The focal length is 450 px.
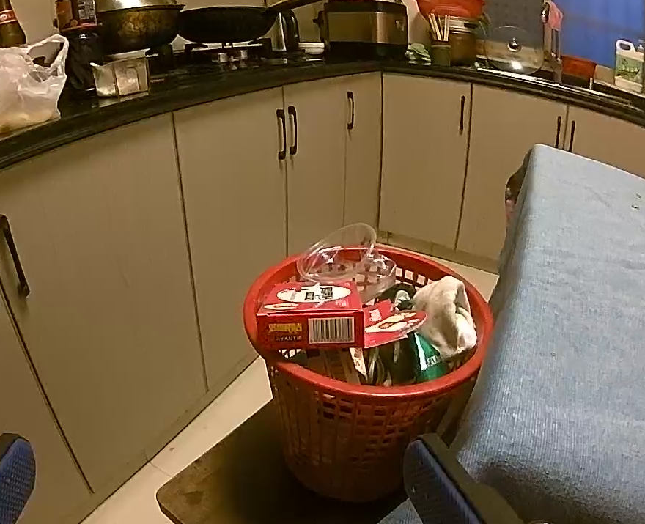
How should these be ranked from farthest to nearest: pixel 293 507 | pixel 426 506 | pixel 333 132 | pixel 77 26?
pixel 333 132, pixel 77 26, pixel 293 507, pixel 426 506

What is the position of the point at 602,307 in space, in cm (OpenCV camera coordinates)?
(19.4, 2.4, 26.4)

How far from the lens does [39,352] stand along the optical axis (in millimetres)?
582

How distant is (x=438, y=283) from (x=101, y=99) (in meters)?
0.621

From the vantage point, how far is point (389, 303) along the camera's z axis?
1.176 ft

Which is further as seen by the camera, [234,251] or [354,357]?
[234,251]

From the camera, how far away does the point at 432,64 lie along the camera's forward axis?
158.9 cm

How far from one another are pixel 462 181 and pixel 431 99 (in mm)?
334

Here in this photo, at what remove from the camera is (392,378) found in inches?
12.88

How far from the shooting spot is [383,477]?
35.6 cm

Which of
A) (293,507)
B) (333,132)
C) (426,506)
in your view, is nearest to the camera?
(426,506)

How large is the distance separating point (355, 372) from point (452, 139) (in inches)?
59.88

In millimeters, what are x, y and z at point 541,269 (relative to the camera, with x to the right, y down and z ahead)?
(161, 1, 301)

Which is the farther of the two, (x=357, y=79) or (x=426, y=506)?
(x=357, y=79)

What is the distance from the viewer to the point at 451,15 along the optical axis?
1707 mm

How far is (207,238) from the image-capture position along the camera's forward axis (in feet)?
3.015

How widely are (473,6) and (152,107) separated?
1.641 meters

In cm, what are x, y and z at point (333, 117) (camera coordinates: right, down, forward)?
(4.9, -44.3, 134.5)

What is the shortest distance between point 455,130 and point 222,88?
1066 mm

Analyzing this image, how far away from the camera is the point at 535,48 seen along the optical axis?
1.806 metres

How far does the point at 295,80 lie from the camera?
3.604 feet

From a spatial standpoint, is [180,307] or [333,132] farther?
[333,132]

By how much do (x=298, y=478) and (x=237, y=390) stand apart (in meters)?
0.795
